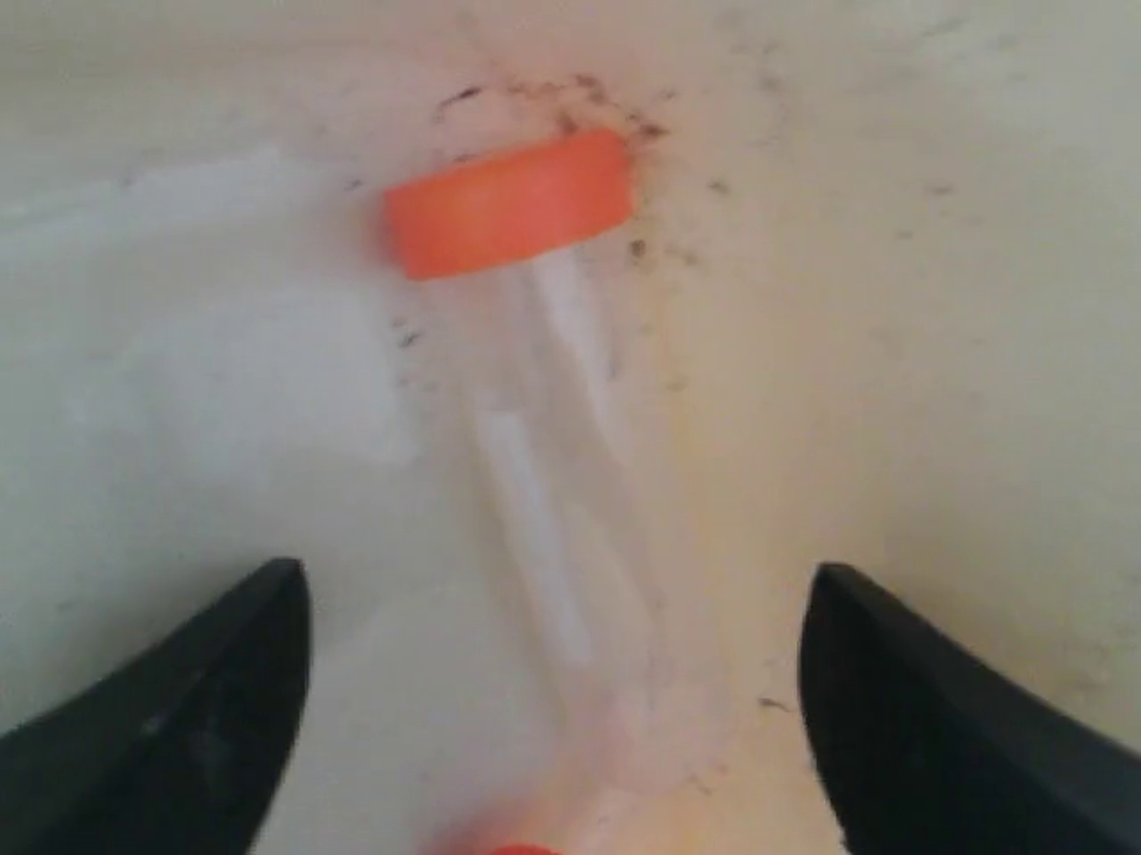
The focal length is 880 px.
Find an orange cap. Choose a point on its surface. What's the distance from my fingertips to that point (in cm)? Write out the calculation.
Where the fingertips would meet: at (563, 622), depth ≈ 12.0 cm
Orange cap: at (501, 209), depth ≈ 11.1 cm
Ahead = object depth - fingertip depth = 11.1 - 12.0 = -0.9 cm
Right of the fingertips ≈ -0.8 cm
Down from the fingertips ≈ -5.5 cm
Distance = sqrt(ahead^2 + right^2 + down^2) = sqrt((-0.9)^2 + (-0.8)^2 + (-5.5)^2) = 5.6 cm
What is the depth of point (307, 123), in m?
0.119
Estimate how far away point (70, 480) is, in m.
0.107
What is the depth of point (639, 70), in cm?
11.9
